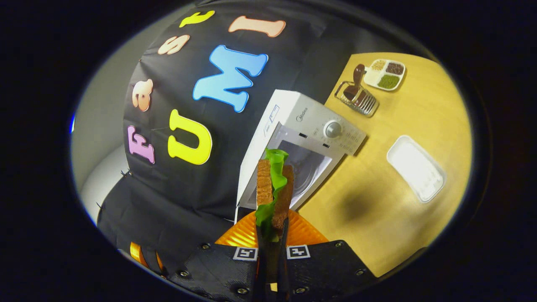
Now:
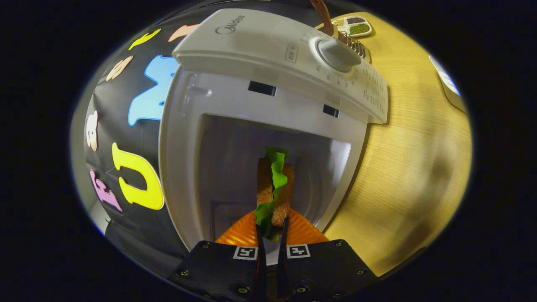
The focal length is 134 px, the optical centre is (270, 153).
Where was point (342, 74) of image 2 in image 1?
[331, 138]
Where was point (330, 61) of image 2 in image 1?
[328, 134]
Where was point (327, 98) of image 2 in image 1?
[327, 141]
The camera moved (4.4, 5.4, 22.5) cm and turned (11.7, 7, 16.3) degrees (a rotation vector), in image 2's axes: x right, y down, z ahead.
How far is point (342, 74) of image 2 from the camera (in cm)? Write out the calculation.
Match in image 1: (331, 138)
Lens distortion: too large to triangulate
Depth by eye ~ 7.9 cm
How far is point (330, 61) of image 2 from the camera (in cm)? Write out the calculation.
Match in image 1: (328, 134)
Lens distortion: too large to triangulate
Depth by eye ~ 7.0 cm
